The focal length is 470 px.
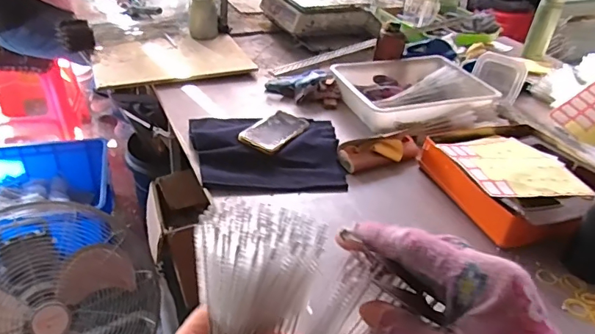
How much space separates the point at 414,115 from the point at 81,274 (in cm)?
79.3

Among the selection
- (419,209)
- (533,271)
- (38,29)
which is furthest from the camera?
(38,29)

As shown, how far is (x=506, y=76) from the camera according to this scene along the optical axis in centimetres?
109.7

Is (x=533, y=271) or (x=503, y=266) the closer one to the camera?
(x=503, y=266)

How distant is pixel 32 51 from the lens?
1.545 m

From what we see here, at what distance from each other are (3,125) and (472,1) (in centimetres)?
215.6

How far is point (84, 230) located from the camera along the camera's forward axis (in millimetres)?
1090

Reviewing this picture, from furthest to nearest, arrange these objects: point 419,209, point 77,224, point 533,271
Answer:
point 77,224
point 419,209
point 533,271

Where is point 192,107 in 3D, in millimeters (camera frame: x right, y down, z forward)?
(-231, -130, 1013)

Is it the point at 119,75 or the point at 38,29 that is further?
the point at 38,29

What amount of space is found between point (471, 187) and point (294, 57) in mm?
690

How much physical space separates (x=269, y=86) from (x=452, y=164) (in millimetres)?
473

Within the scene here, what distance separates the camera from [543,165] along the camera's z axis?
824 mm

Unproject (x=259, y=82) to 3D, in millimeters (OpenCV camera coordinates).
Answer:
(-94, -207, 1146)

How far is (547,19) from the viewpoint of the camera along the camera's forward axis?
1.339 metres

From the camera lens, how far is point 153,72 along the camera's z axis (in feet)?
3.675

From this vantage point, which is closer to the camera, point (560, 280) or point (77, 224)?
point (560, 280)

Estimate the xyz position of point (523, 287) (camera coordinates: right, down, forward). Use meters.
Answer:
(0.106, 0.057, 0.223)

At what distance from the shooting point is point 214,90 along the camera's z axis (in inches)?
43.07

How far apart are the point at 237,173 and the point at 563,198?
1.733 feet

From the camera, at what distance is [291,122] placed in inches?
37.68

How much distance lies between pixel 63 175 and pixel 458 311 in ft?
5.246

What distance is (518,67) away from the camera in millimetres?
1097
